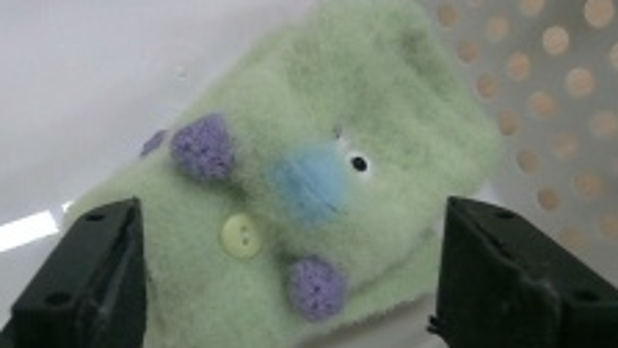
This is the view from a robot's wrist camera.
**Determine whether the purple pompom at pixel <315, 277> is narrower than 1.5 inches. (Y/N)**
Y

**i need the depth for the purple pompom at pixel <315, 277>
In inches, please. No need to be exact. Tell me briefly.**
Close to 6 inches.

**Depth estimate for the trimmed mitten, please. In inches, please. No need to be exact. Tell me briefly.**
That's 6 inches.

